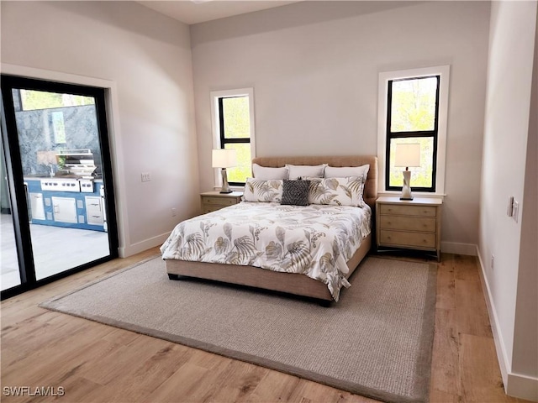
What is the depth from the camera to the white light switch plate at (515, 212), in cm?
192.7
